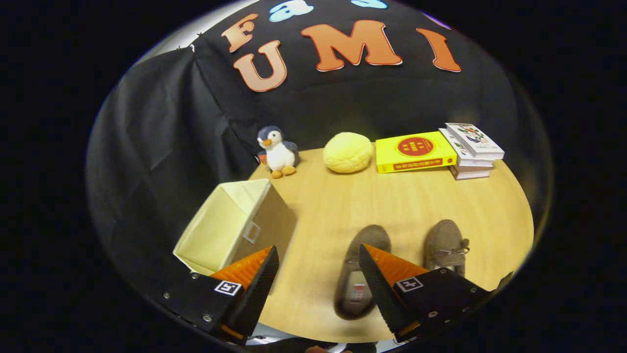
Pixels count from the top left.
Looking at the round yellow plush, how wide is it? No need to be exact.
16 cm
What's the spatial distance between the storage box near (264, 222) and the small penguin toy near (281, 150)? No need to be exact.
38 cm or so.
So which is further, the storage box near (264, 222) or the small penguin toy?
The small penguin toy is farther.
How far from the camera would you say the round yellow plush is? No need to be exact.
About 48 cm from the camera.
